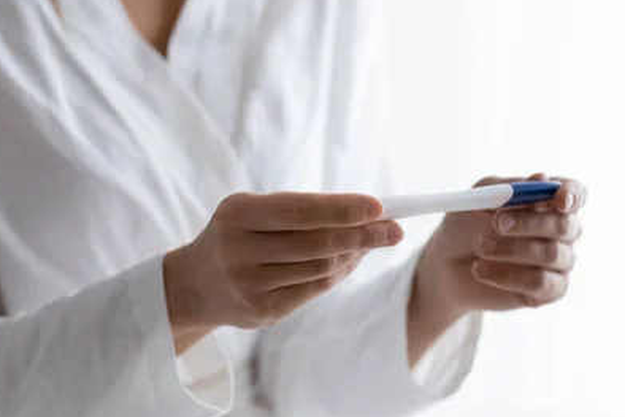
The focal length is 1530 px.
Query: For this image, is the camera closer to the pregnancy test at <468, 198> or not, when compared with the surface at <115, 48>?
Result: yes
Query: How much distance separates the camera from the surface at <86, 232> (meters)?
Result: 1.01 meters
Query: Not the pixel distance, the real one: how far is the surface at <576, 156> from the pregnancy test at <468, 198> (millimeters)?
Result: 412 millimeters
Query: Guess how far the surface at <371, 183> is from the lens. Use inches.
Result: 47 inches
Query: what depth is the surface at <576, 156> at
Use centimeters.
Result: 127 centimeters
